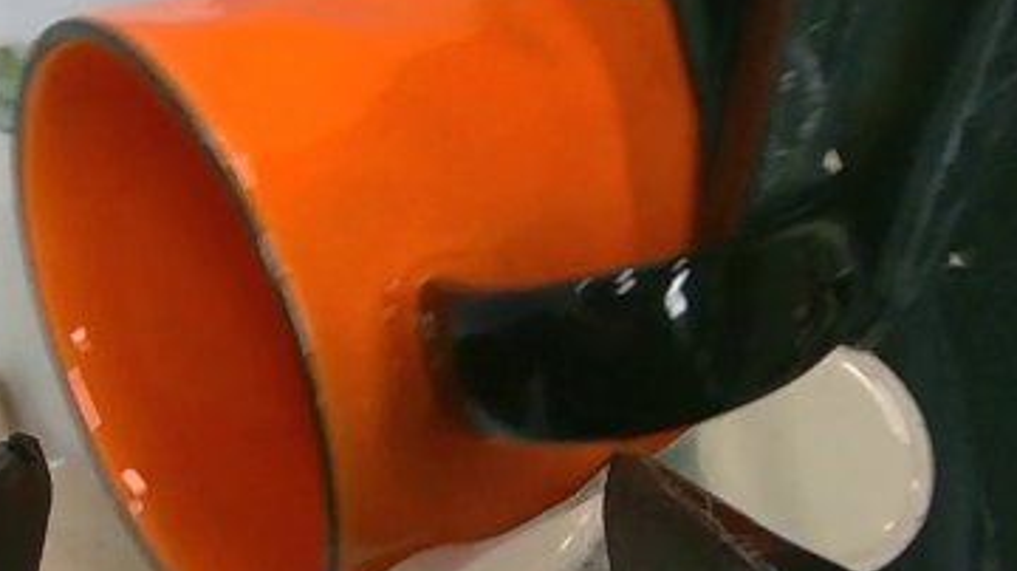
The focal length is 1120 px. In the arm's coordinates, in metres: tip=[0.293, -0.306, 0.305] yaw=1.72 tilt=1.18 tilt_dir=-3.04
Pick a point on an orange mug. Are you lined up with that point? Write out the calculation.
Orange mug: at (269, 179)
Spot straight below the gripper: (318, 473)
Offset right in the image: about -0.009 m
Offset up in the image: about 0.020 m
Image right, in the arm's axes = (cos(yaw), sin(yaw)) = (cos(1.72), sin(1.72)) = (-0.149, 0.989)
Image up, in the arm's axes = (-sin(yaw), cos(yaw)) = (-0.989, -0.149)
Move = offset right * image right + offset up * image up = -0.009 * (-0.149, 0.989) + 0.020 * (-0.989, -0.149) = (-0.018, -0.012) m
Target = tip + move = (0.293, -0.306) + (-0.018, -0.012) = (0.275, -0.318) m
Length of the move = sqrt((-0.018)^2 + (-0.012)^2) = 0.022 m
Lined up (within 0.02 m)? 0.022 >= 0.02, so no
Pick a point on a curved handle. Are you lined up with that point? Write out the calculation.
Curved handle: at (622, 354)
Spot straight below the gripper: (318, 473)
Offset right in the image: about 0.020 m
Offset up in the image: about -0.001 m
Image right, in the arm's axes = (cos(yaw), sin(yaw)) = (cos(1.72), sin(1.72)) = (-0.149, 0.989)
Image up, in the arm's axes = (-sin(yaw), cos(yaw)) = (-0.989, -0.149)
Move = offset right * image right + offset up * image up = 0.020 * (-0.149, 0.989) + (-0.001) * (-0.989, -0.149) = (-0.002, 0.020) m
Target = tip + move = (0.293, -0.306) + (-0.002, 0.020) = (0.291, -0.286) m
Length of the move = sqrt((-0.002)^2 + 0.020^2) = 0.02010 m
Lined up (within 0.02 m)? 0.02010 >= 0.02, so no
